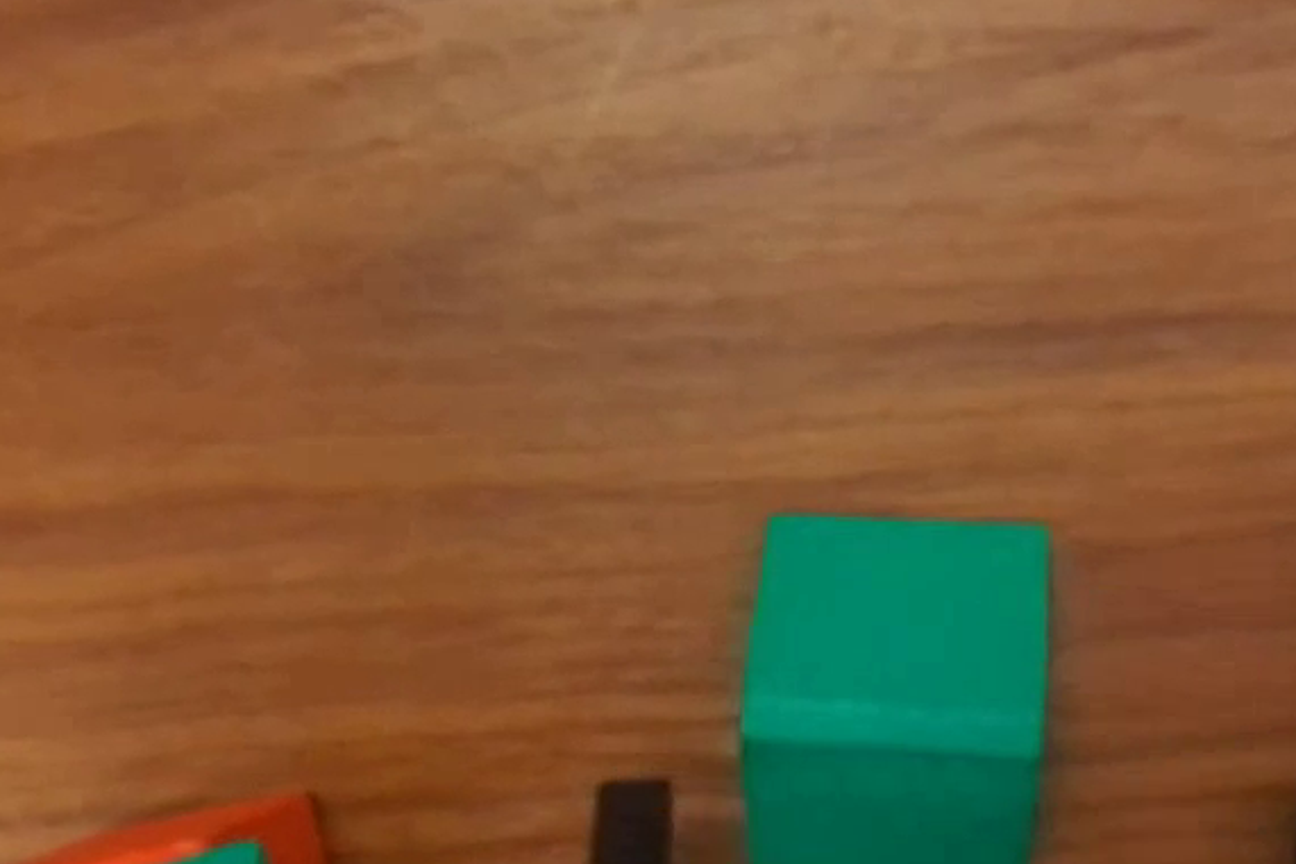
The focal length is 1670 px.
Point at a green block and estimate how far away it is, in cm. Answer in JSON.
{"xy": [893, 717], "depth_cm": 17.1}
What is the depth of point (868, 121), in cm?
18.7
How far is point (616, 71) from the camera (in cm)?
19.1
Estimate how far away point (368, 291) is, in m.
0.198
